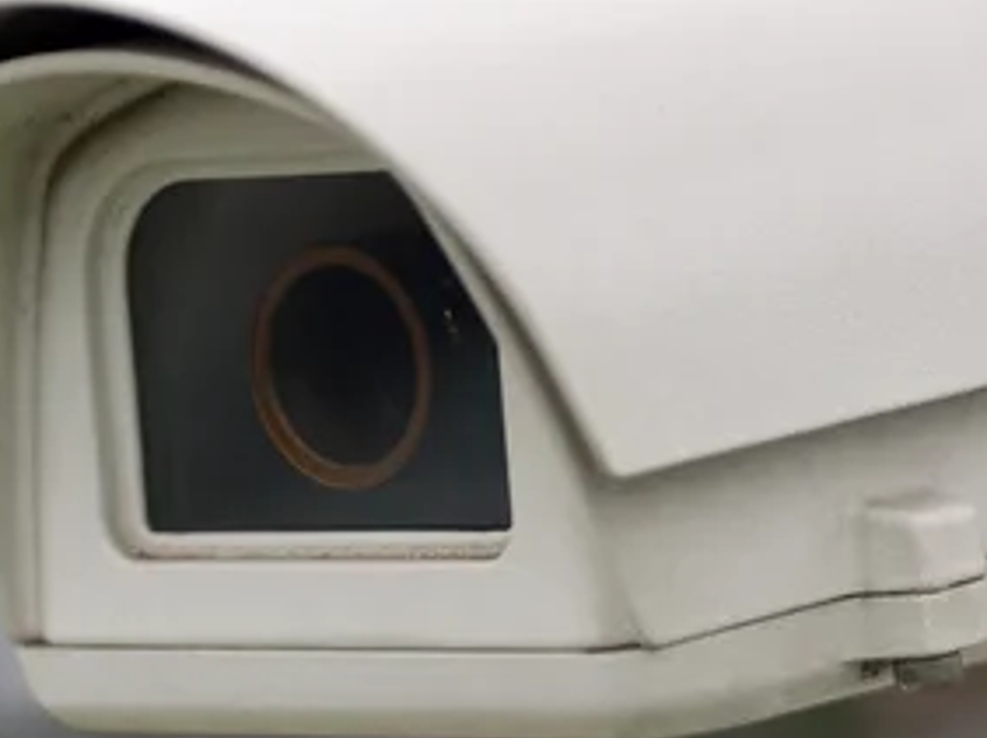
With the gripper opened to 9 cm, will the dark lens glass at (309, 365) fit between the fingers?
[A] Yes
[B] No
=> [A]
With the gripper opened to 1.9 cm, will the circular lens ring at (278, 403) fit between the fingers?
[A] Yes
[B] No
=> [B]
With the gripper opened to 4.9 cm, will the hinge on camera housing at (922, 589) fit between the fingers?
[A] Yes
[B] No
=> [A]
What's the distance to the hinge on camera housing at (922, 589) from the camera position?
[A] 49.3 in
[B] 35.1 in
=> [A]
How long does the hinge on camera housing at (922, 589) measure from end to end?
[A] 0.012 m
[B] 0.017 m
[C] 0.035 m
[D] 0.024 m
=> [C]
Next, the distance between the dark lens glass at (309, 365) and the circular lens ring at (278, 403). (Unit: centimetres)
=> 0.9 cm
